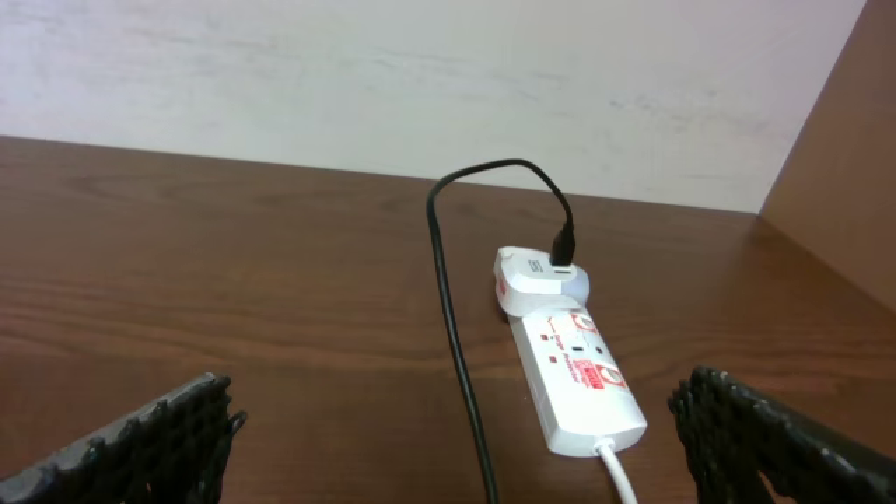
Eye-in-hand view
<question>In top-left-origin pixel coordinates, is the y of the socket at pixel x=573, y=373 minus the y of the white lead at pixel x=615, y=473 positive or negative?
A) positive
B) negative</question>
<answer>B)</answer>
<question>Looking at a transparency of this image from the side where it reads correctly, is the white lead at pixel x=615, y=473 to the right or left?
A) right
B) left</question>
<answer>A)</answer>
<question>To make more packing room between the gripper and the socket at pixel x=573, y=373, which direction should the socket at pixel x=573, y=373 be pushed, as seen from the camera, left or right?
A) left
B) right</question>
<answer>B)</answer>
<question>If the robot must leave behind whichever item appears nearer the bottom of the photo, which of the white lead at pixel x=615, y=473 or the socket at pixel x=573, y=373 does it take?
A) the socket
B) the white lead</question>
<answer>A)</answer>
